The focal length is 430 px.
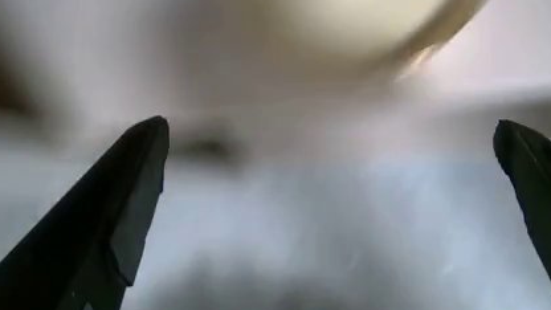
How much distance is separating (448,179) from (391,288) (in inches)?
6.84

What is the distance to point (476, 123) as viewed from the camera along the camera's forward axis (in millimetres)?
485

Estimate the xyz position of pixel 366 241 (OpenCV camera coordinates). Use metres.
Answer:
(0.133, 0.126, 0.626)

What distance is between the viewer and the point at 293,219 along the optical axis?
2.178ft

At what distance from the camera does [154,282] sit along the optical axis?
73.1cm

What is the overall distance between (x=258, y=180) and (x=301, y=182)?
7.1 cm

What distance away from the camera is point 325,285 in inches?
25.23

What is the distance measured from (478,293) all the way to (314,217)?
0.814 feet

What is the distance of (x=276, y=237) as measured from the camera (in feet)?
2.199

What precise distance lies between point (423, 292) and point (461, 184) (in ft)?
0.521

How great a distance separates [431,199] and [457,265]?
9.6 centimetres

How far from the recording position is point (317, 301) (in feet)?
2.110

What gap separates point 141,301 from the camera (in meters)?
0.736

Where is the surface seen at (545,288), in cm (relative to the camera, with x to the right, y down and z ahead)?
(35.2, 17.4, 54.5)

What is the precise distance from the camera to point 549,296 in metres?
0.543

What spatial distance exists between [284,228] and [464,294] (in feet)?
0.888

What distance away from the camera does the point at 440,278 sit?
0.589 metres

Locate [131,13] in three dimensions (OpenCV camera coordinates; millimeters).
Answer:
(-95, -94, 290)
